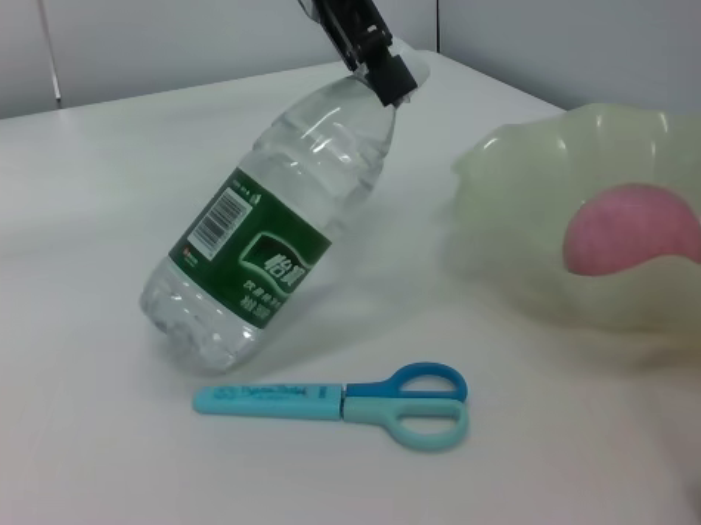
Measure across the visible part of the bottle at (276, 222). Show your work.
Real size ~ 5.7 cm
Edges: (225, 183), (321, 256)
Size in the image = sqrt((321 - 225)**2 + (256 - 183)**2) = 121 px
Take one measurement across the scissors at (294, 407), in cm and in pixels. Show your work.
Real size ~ 12.2 cm
Edges: (194, 407), (465, 407)
Size in the image = 465 - 194 = 271 px
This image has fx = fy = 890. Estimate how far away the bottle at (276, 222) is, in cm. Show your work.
Distance from the camera = focal length * real size / size in the image = 890 * 5.7 / 121 = 41.9 cm
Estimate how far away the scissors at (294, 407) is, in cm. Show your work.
Distance from the camera = focal length * real size / size in the image = 890 * 12.2 / 271 = 40.1 cm
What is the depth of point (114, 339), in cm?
47.3
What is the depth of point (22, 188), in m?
0.669
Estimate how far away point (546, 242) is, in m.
0.527
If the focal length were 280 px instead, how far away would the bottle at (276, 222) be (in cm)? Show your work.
Distance from the camera = focal length * real size / size in the image = 280 * 5.7 / 121 = 13.2 cm
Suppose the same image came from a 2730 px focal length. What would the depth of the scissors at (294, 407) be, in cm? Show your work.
Distance from the camera = focal length * real size / size in the image = 2730 * 12.2 / 271 = 122.9 cm
